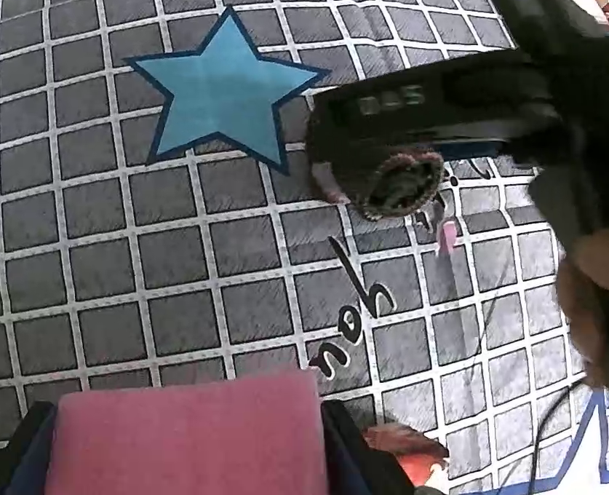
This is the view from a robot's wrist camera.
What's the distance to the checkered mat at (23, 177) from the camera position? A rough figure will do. In camera coordinates, the checkered mat at (23, 177) has a depth of 0.24 metres.
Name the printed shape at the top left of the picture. A blue five-pointed star
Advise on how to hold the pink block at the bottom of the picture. Grip it gently by its opposite sides, since it looks soft and could be squashed.
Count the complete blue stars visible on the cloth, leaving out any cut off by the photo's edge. There is one complete blue star.
